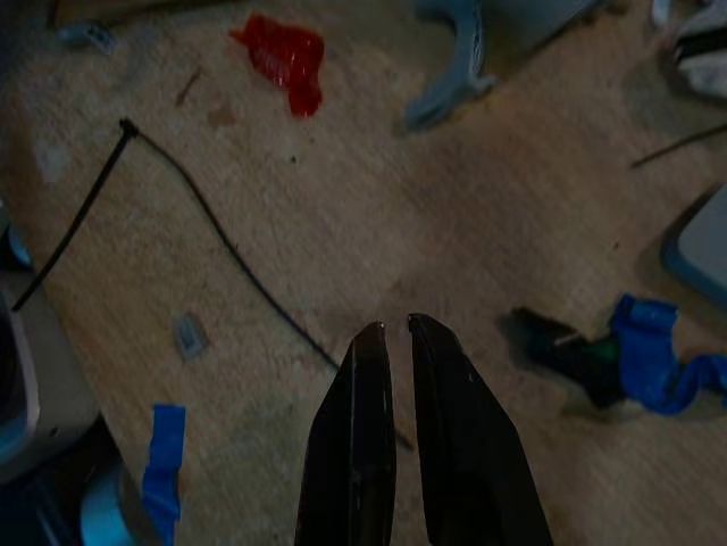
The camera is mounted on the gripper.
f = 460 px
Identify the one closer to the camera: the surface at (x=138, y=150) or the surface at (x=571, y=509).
the surface at (x=571, y=509)
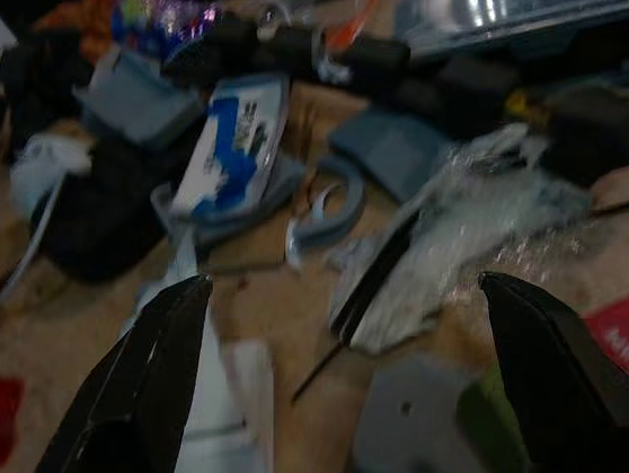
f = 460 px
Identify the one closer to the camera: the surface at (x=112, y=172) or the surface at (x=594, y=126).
the surface at (x=594, y=126)
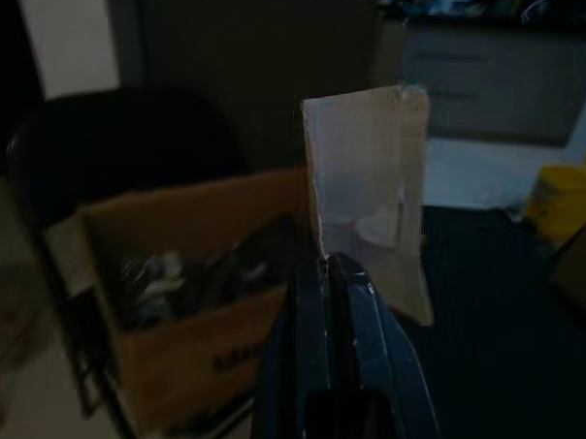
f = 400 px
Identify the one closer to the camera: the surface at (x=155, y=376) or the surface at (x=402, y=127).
the surface at (x=402, y=127)
